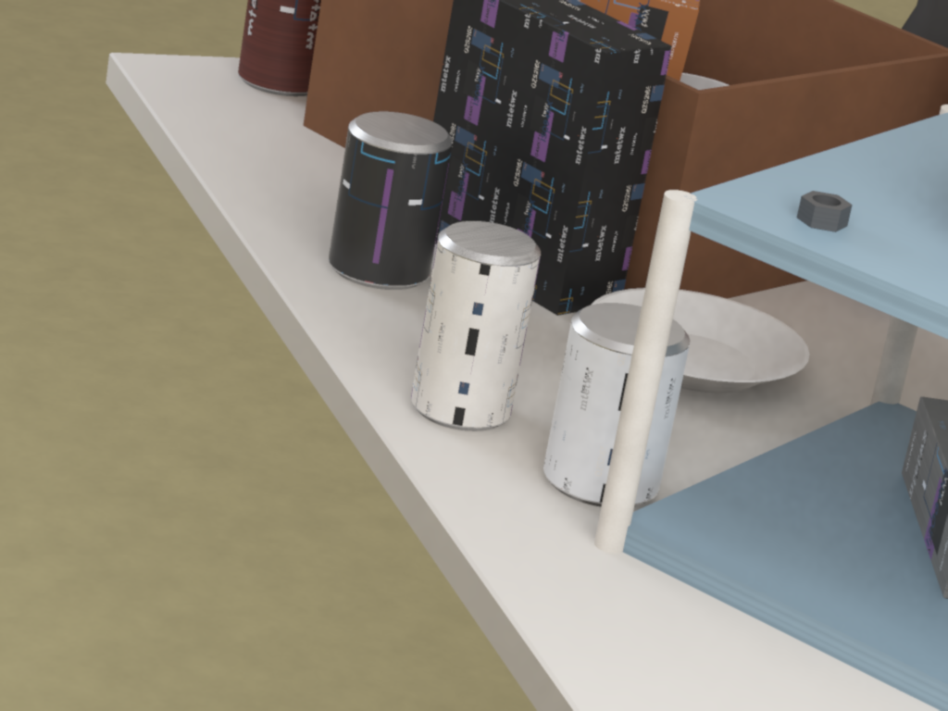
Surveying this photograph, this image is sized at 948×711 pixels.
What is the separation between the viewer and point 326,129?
2.334 metres

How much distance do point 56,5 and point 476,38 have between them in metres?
3.615

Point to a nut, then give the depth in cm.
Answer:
(824,211), 164.5 cm

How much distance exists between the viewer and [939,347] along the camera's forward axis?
213.6cm

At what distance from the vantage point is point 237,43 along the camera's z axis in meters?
5.557

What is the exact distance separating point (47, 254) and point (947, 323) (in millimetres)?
3027

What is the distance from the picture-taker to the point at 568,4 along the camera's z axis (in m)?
2.086

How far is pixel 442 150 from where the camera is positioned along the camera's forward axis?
6.673 feet

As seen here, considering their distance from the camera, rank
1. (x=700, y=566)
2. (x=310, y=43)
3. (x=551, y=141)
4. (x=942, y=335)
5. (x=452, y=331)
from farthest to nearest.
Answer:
(x=310, y=43), (x=551, y=141), (x=452, y=331), (x=700, y=566), (x=942, y=335)

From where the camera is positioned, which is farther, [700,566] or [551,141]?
[551,141]

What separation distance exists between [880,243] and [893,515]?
9.37 inches

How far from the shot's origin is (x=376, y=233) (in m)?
2.043

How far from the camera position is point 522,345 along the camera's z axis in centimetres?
186.5

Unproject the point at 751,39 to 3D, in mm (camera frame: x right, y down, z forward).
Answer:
(227, -259, 2381)

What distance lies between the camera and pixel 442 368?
185.2 centimetres

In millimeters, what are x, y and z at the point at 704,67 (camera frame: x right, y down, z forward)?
(192, -240, 2423)

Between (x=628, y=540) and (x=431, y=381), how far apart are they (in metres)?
0.192

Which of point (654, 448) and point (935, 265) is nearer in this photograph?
point (935, 265)
